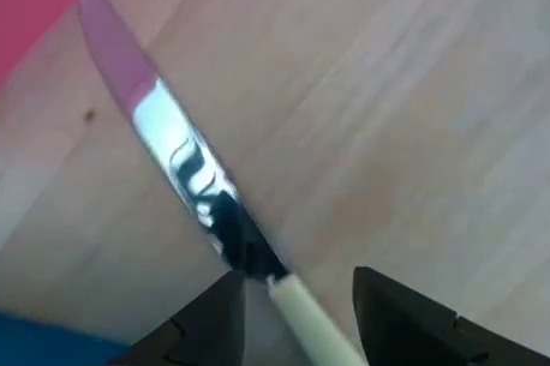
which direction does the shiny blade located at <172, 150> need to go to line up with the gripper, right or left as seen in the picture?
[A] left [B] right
[B]
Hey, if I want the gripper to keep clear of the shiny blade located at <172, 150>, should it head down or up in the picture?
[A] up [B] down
[B]
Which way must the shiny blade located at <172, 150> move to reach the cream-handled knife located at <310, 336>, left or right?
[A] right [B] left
[A]
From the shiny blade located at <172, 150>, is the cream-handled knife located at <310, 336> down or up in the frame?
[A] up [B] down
[B]
